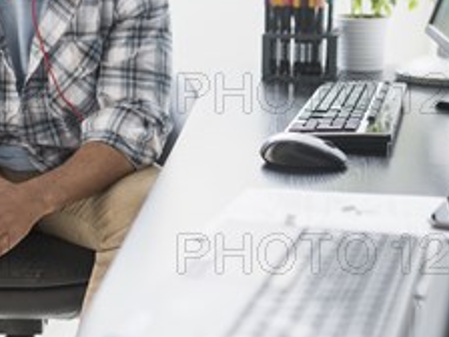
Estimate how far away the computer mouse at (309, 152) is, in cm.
128.8
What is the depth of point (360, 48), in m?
2.02
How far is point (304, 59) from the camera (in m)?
1.93
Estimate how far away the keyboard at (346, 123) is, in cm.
152.6
